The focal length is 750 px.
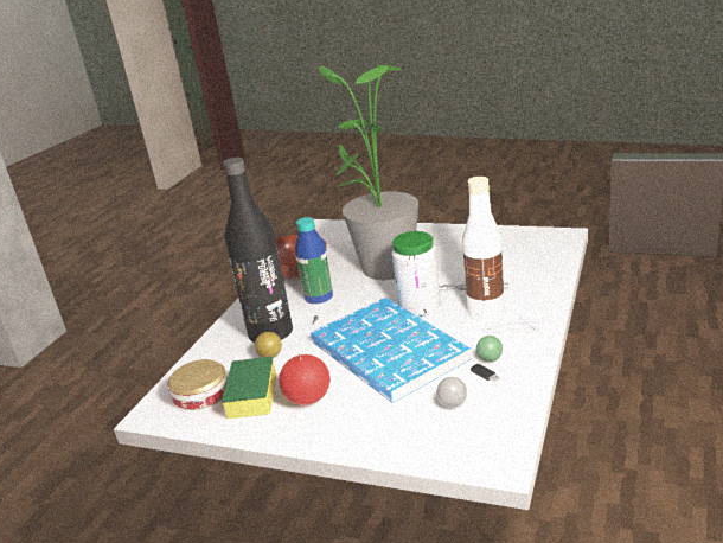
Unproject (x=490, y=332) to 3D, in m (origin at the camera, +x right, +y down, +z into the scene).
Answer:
(0.200, 0.095, 1.160)

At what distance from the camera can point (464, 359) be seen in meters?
1.100

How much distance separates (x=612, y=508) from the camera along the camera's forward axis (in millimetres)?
1604

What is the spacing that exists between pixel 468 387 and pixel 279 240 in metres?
0.569

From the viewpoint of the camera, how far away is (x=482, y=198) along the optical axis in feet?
3.640

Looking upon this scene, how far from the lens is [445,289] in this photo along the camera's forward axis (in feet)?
4.241

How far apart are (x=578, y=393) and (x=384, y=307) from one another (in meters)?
0.935

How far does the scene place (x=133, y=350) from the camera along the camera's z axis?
2.444 meters

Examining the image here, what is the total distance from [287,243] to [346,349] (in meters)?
0.398

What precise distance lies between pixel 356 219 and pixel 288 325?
22.2 cm

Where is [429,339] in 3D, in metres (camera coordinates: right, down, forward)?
(0.103, 0.103, 1.132)

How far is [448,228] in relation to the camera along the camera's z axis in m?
1.519

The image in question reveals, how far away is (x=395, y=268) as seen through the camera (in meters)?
1.209

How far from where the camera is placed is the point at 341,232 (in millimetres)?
1566

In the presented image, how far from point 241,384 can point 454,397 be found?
0.304 m

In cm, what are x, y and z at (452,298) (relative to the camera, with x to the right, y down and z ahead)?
(15.5, 4.5, 127.2)

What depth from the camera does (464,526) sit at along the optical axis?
161.4 cm
